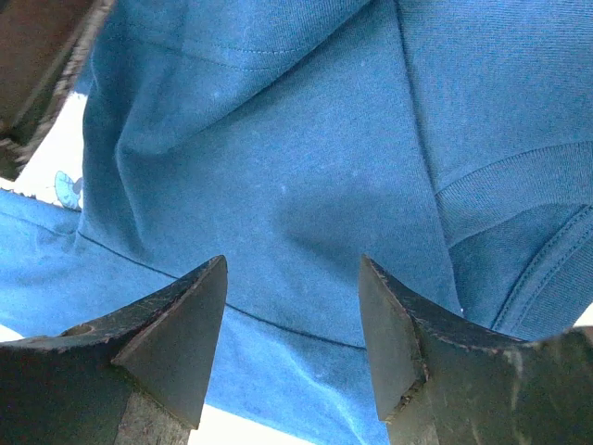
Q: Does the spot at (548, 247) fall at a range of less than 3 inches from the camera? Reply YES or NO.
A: NO.
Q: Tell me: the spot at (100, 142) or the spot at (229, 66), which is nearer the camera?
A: The spot at (229, 66).
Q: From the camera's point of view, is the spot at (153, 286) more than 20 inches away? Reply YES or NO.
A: NO.
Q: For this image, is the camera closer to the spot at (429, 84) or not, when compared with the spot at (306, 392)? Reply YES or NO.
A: YES.
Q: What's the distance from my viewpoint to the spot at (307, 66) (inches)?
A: 5.7 inches.
